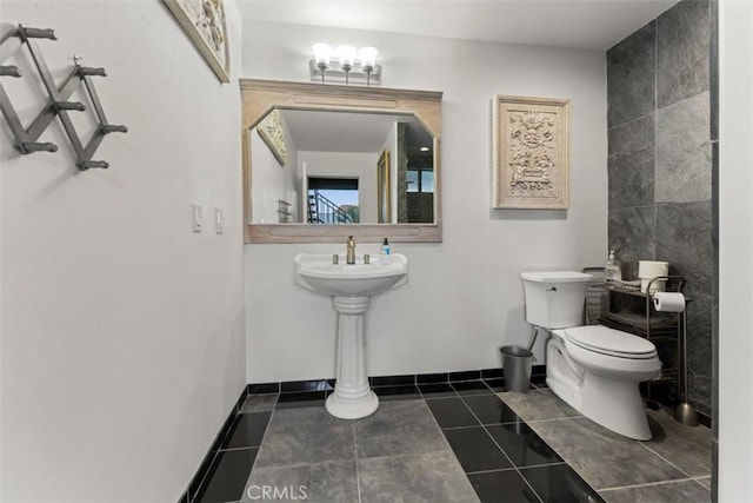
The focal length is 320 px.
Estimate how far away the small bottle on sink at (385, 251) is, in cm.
203.5
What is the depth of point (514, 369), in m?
2.086
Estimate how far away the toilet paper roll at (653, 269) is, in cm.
189.9
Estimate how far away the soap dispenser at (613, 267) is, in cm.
220.1
